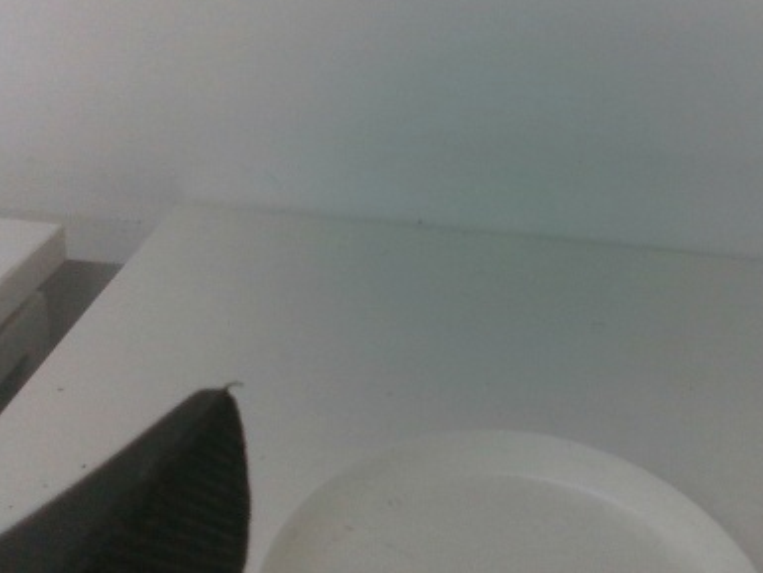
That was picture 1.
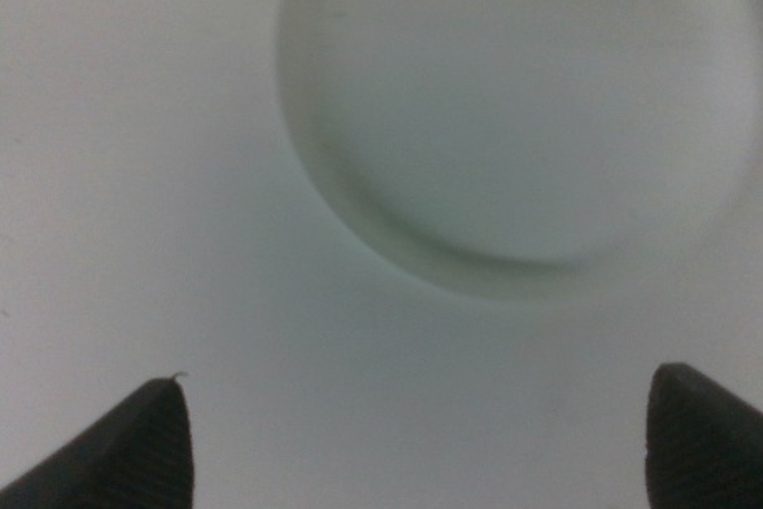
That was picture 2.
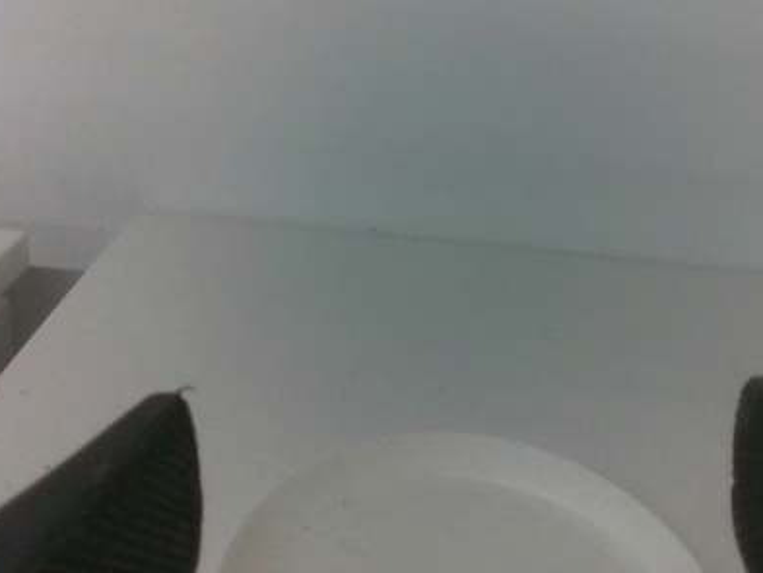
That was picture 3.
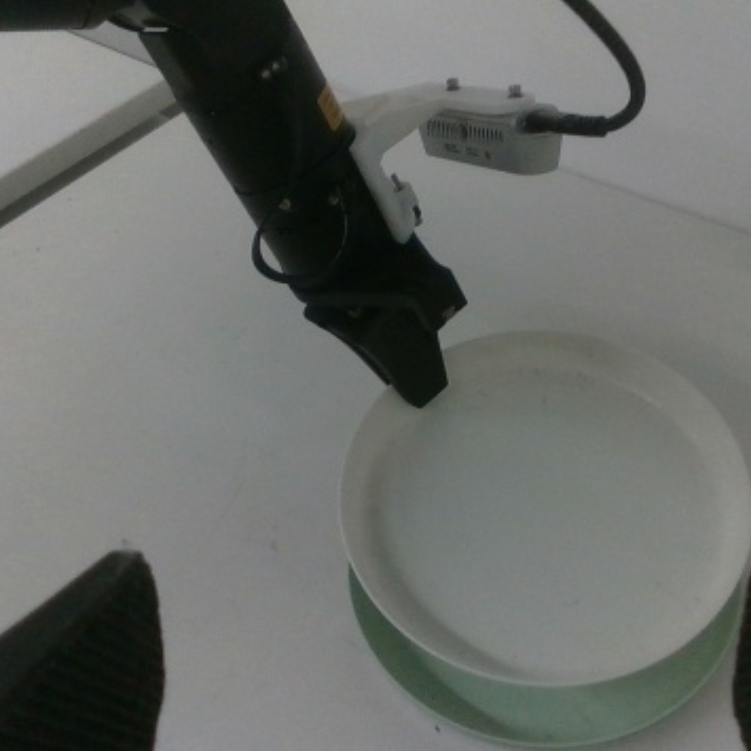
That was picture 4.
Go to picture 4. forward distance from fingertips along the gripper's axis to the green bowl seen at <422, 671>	267 millimetres.
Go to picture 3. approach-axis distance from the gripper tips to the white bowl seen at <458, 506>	225 millimetres.
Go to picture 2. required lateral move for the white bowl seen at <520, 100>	Right.
